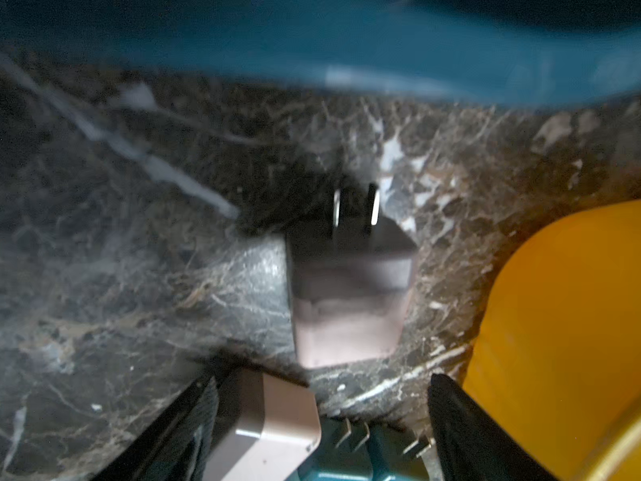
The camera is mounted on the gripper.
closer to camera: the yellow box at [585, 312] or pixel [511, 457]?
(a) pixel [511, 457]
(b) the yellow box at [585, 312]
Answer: (a) pixel [511, 457]
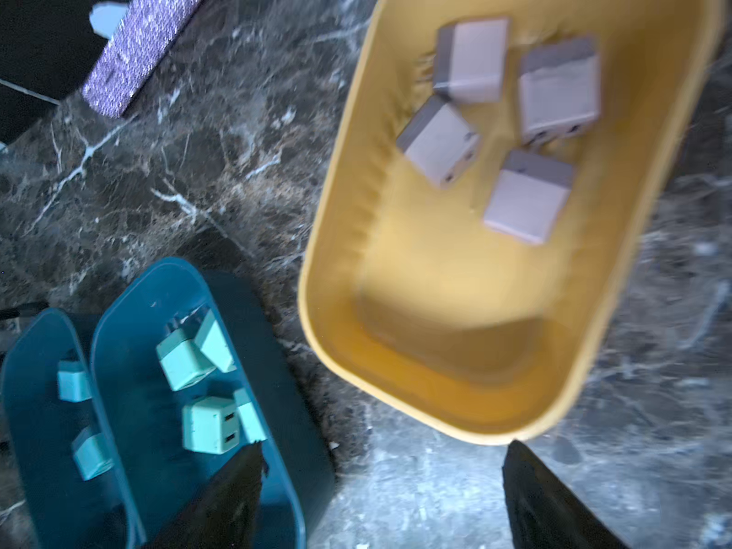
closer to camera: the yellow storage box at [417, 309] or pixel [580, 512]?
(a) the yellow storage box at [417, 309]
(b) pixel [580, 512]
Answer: (b) pixel [580, 512]
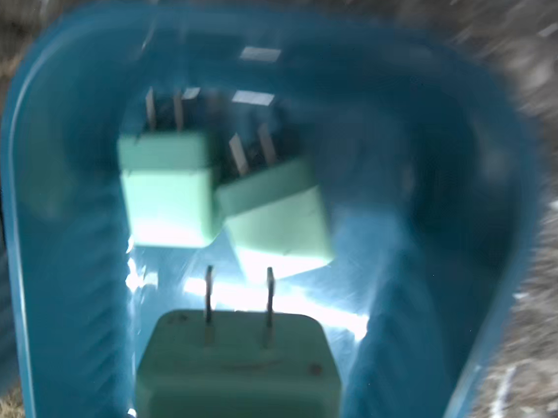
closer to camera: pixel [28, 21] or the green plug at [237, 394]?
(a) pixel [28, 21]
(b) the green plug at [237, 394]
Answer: (b) the green plug at [237, 394]
